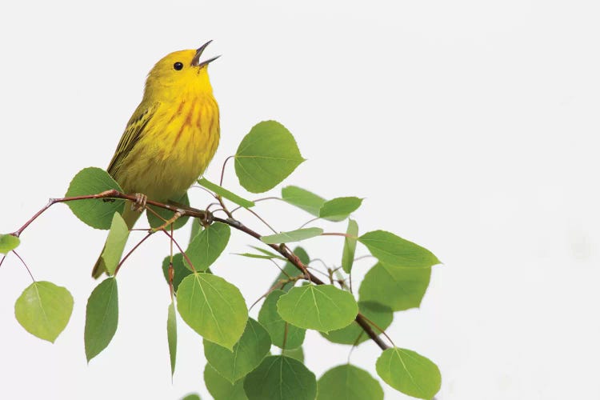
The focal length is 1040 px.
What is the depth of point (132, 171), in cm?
56.7
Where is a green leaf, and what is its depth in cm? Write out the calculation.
Location: (101, 318)
Edges: (89, 362), (109, 278)
Apparent size = √((109 - 89)² + (362 - 278)²) = 86 px
Real size ≈ 3.6 cm
Distance from the camera = focal length · real size / apparent size = 1040 · 3.6 / 86 = 43.5 cm
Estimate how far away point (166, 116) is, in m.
0.57
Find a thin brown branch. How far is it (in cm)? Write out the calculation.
Location: (210, 218)
Edges: (50, 199), (386, 346)
Apparent size = √((386 - 50)² + (346 - 199)²) = 367 px
Real size ≈ 16.2 cm
Distance from the camera = focal length · real size / apparent size = 1040 · 16.2 / 367 = 45.9 cm
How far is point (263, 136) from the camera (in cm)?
47.1
